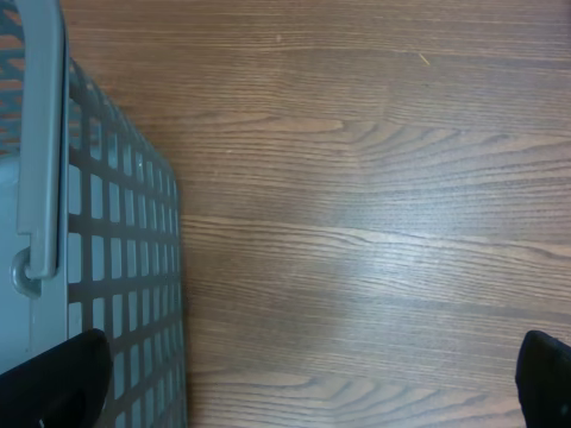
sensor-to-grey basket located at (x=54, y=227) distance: 164 mm
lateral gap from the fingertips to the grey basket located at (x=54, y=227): Left 109 mm
